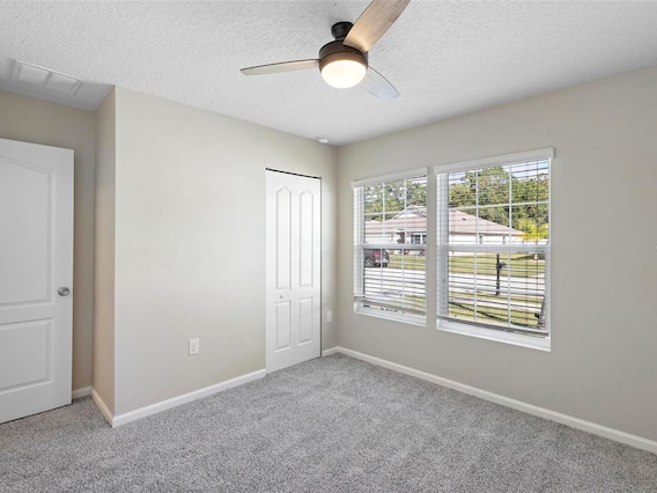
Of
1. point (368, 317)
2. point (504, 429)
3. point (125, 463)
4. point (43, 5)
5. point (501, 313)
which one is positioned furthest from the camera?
point (368, 317)

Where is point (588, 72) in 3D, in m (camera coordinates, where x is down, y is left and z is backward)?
(-1.15, -1.71, -2.45)

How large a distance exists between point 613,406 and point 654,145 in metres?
1.74

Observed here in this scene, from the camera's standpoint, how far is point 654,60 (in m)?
2.30

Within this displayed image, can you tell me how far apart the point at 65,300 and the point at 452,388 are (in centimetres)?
338

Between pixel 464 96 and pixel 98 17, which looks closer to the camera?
pixel 98 17

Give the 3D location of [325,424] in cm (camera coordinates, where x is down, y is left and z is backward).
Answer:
(130, 2, -266)

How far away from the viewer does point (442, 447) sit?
239 cm

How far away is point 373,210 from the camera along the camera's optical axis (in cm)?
407

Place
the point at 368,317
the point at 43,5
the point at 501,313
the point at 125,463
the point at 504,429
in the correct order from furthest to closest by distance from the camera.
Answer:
the point at 368,317 > the point at 501,313 > the point at 504,429 > the point at 125,463 > the point at 43,5

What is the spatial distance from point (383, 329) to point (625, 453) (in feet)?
6.75

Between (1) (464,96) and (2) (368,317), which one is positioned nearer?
(1) (464,96)

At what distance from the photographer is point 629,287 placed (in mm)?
2448

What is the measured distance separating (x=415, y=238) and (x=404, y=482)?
2.20 m

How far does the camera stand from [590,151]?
2602 millimetres

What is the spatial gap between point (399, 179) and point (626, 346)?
2.25 metres

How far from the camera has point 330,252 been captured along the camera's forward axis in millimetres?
4303

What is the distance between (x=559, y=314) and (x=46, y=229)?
3.97 m

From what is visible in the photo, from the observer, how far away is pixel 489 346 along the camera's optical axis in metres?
3.10

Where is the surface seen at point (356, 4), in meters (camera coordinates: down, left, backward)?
(-1.15, -0.13, -1.74)

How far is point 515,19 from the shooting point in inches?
73.7

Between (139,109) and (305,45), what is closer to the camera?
(305,45)

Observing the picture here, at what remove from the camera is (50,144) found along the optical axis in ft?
9.56
